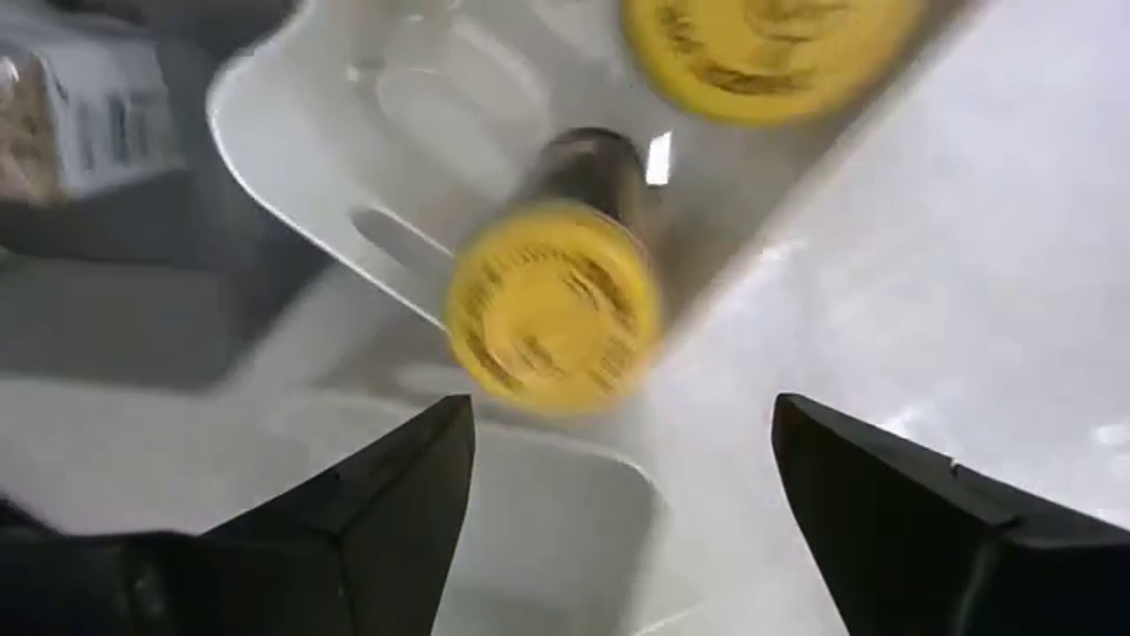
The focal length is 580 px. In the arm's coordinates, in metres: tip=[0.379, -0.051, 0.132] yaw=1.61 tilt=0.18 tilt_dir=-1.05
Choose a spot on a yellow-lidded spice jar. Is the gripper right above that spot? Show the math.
Yellow-lidded spice jar: pixel (555, 306)
Going straight down, the gripper lands at: (637, 368)
Error right in the picture: about -0.018 m
Error up in the picture: about 0.014 m
Picture right, in the arm's axes = (cos(yaw), sin(yaw)) = (cos(1.61), sin(1.61)) = (-0.039, 0.999)
Picture up, in the arm's axes = (-sin(yaw), cos(yaw)) = (-0.999, -0.039)
Move = error right * picture right + error up * picture up = -0.018 * (-0.039, 0.999) + 0.014 * (-0.999, -0.039) = (-0.013, -0.019) m
New position = tip + move = (0.379, -0.051) + (-0.013, -0.019) = (0.366, -0.070) m
Distance to move = sqrt((-0.013)^2 + (-0.019)^2) = 0.023 m
Lined up (within 0.02 m)? 0.023 >= 0.02, so no
